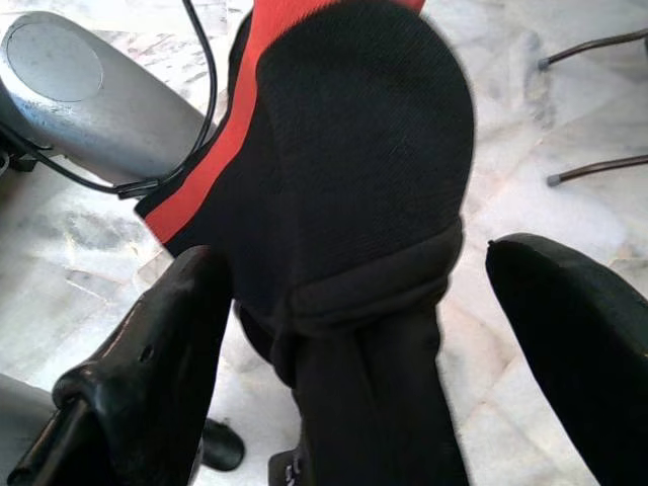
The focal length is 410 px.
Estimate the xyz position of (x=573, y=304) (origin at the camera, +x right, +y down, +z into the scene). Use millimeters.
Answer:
(45, 12, 74)

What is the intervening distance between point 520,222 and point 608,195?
0.715 feet

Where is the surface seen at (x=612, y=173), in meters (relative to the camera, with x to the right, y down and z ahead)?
(0.685, -0.152, 0.965)

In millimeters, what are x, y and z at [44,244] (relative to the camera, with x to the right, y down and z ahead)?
(-657, 16, 959)

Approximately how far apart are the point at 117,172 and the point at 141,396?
250 millimetres

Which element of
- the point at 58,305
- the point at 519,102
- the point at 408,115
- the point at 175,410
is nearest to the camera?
the point at 175,410

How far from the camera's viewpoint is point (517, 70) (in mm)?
1130

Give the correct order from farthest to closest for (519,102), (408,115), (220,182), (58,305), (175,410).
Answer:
(519,102), (58,305), (220,182), (408,115), (175,410)

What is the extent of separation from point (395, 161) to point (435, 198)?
0.013 m

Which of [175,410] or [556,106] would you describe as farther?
[556,106]

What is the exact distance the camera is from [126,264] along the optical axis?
932 millimetres

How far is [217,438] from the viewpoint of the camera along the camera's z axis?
74.9 centimetres

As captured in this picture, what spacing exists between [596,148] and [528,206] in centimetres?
25.5

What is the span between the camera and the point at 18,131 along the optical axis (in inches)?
10.21

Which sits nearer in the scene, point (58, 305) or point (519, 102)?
point (58, 305)

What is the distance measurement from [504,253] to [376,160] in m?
0.038

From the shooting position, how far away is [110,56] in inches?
10.48

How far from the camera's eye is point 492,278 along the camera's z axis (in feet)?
0.335

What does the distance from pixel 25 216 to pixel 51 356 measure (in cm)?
36.2

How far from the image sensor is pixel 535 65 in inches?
44.68

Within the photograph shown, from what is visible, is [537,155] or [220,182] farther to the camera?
[537,155]

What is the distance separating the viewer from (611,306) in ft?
0.223

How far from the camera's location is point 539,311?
0.083 metres
